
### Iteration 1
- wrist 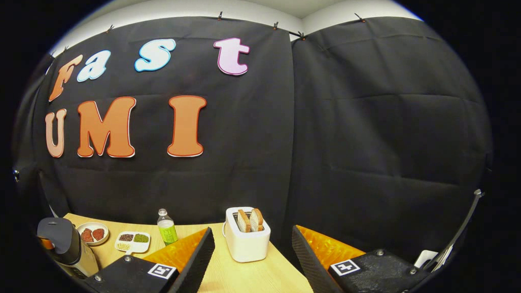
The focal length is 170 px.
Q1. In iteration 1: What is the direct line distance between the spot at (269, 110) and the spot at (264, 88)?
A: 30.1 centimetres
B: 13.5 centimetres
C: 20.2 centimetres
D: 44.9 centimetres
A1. B


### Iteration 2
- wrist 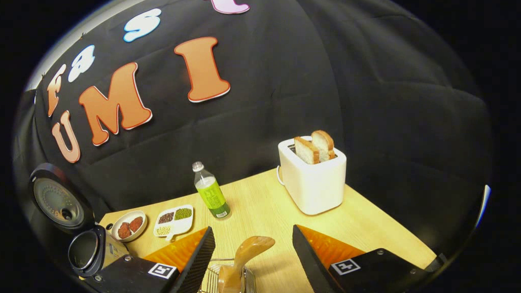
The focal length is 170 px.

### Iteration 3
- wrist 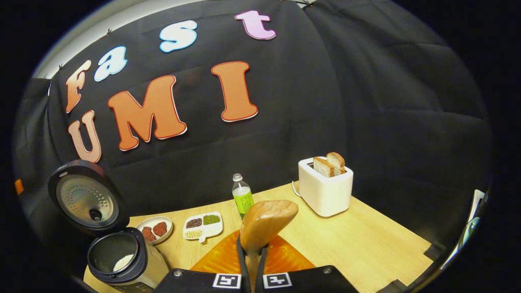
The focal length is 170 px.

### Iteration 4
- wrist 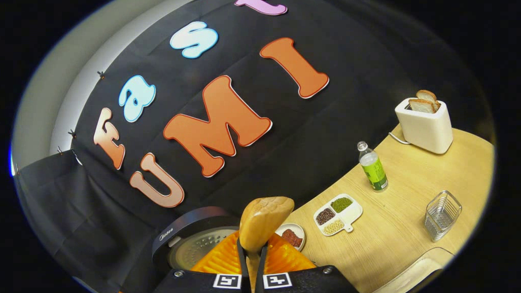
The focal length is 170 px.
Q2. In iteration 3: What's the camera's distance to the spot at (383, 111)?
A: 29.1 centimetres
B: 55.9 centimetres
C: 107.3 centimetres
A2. B


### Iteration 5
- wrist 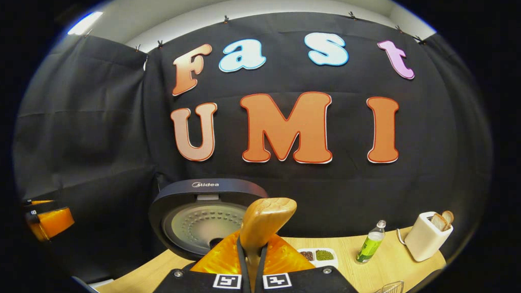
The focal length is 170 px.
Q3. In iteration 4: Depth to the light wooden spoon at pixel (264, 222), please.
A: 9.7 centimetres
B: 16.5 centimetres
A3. A

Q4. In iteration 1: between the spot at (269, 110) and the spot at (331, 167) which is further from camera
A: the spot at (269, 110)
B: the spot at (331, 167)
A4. A

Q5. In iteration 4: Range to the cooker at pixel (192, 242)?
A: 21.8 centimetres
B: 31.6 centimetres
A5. A

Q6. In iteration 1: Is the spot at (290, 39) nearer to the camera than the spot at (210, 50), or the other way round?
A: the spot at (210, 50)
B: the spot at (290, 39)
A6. A

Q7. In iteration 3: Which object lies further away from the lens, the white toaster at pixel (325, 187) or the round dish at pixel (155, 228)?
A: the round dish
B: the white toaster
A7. A

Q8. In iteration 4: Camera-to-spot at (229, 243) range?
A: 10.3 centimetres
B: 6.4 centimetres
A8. A

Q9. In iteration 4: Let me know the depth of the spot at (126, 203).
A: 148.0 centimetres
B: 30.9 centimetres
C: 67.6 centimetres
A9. C

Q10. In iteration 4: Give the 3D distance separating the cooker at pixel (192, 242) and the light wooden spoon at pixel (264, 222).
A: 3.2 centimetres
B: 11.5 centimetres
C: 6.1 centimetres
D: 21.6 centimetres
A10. D

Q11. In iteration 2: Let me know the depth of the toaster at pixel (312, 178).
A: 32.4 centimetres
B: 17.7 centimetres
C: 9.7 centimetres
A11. A

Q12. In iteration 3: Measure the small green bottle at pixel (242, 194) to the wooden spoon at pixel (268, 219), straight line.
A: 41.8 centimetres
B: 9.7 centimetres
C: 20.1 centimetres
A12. A

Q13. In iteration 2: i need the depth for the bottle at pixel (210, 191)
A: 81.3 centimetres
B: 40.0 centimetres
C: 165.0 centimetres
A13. B

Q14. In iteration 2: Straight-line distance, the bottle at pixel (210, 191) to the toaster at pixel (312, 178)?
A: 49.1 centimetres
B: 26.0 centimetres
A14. B

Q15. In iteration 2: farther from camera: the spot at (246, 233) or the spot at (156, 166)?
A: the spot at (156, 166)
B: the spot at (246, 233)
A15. A

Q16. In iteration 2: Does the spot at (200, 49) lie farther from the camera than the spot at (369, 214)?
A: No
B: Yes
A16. B

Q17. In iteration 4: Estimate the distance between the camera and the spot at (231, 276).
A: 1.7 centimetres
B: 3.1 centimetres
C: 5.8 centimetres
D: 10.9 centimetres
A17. C

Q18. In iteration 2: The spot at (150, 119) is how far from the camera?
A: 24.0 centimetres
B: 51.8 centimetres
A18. B

